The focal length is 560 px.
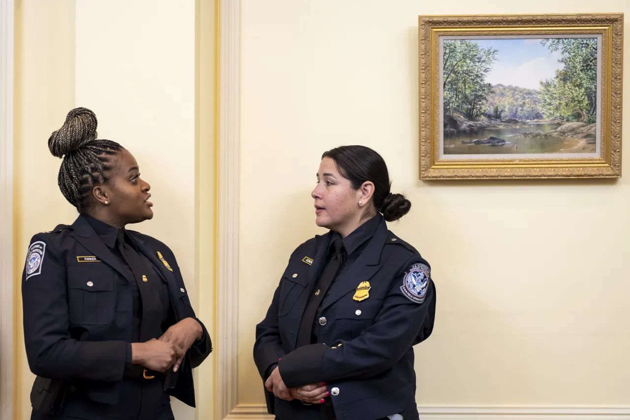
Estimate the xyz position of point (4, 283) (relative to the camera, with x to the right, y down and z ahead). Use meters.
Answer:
(-1.43, 0.34, 2.58)

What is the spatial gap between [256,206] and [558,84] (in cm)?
174

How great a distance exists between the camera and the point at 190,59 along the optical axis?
8.52 ft

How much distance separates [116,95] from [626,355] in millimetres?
2858

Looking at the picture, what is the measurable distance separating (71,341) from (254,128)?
5.16 feet

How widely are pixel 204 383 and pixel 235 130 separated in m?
1.33

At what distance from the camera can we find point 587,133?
2951 millimetres

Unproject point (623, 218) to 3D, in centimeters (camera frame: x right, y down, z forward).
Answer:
(162, 4, 295)

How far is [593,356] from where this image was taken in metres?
2.94

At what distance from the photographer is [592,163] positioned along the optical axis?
292 centimetres

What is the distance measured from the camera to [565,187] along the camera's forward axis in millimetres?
2967

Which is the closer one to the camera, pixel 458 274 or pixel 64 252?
pixel 64 252

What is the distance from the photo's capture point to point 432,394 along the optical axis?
2979 millimetres

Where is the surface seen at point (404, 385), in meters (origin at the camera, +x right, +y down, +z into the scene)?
(0.34, 0.67, 2.15)

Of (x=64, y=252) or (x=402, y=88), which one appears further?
(x=402, y=88)

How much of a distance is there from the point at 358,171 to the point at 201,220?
921 mm

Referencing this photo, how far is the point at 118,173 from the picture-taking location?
207cm

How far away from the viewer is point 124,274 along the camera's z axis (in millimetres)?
1982

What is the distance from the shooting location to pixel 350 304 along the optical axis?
2125 millimetres

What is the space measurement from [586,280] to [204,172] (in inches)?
81.2

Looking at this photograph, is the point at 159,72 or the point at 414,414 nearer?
the point at 414,414
